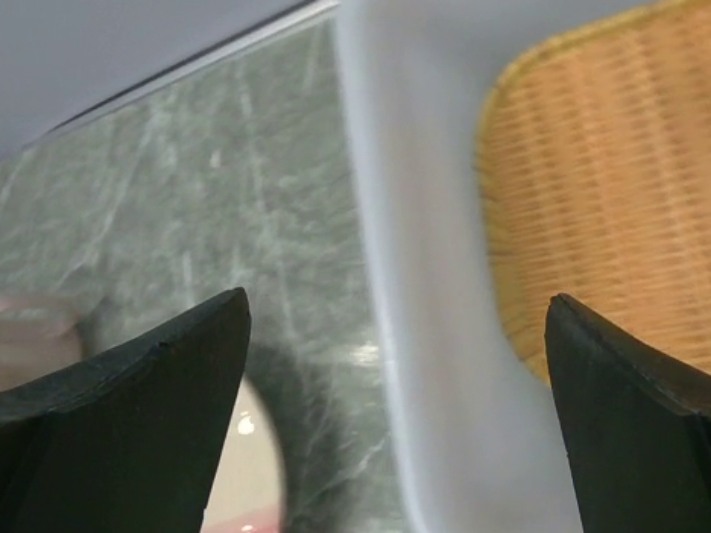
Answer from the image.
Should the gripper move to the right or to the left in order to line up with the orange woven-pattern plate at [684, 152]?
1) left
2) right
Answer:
2
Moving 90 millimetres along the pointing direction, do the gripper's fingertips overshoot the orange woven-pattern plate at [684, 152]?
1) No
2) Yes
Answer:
1
